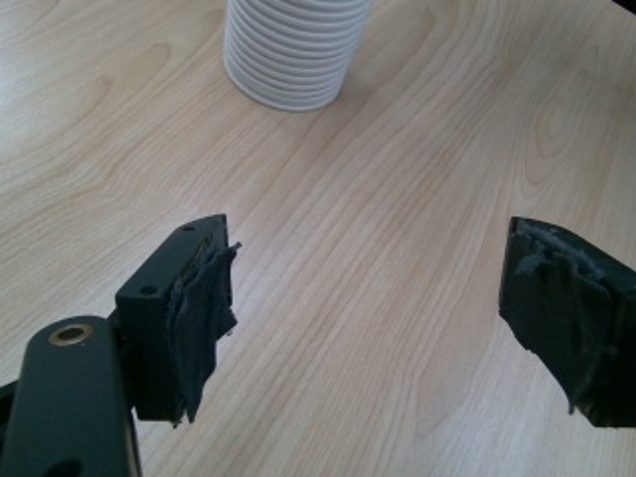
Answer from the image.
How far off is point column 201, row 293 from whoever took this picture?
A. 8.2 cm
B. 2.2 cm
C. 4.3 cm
A
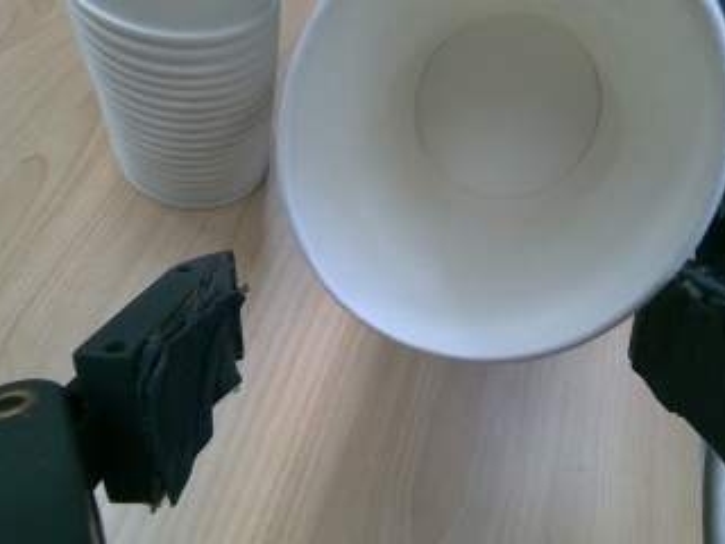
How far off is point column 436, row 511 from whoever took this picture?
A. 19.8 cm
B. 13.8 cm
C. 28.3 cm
A
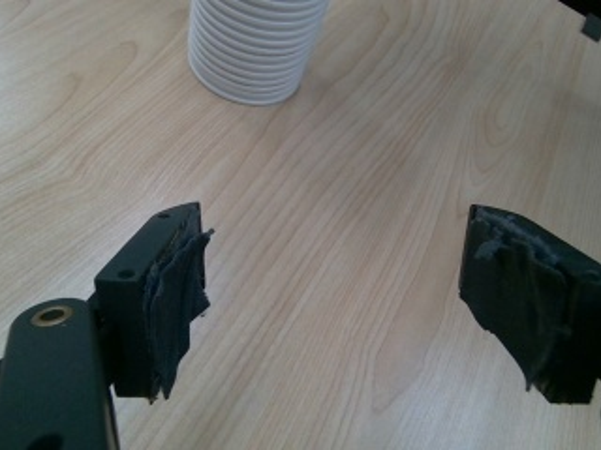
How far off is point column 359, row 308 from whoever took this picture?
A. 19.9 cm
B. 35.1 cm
A
